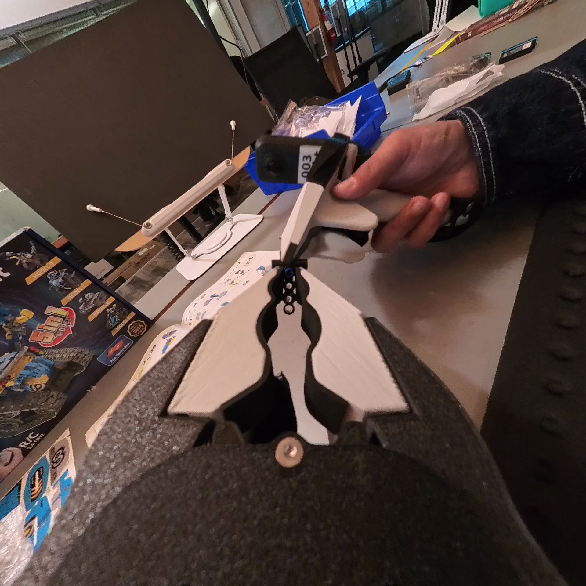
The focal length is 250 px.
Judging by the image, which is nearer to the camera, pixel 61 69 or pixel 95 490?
pixel 95 490

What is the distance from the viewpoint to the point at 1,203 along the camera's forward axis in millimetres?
2818

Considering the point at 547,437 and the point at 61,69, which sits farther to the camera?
the point at 61,69

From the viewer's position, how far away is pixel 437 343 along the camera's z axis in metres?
0.195

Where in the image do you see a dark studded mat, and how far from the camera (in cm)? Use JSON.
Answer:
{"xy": [555, 317], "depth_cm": 15.2}

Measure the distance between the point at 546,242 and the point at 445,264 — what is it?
70mm

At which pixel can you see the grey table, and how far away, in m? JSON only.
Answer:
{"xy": [428, 301], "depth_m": 0.223}

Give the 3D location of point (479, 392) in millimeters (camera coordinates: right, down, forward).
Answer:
(122, 65, 161)

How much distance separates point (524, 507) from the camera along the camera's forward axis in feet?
0.360

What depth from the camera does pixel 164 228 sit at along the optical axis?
17.96 inches

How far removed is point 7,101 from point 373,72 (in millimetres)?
5526

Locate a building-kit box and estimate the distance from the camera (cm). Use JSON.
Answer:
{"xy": [47, 333], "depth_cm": 35.8}

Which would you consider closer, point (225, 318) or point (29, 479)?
point (225, 318)

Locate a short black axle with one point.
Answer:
(289, 262)

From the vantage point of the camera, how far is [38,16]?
2.542m

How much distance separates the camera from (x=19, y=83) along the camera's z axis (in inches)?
14.71

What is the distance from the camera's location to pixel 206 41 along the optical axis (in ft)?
1.533

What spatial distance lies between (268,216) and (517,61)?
0.588m

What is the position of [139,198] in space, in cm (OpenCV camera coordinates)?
(-26.9, -16.5, 43.0)

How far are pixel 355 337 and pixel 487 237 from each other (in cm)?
23.7

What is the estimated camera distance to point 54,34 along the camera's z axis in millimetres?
2787
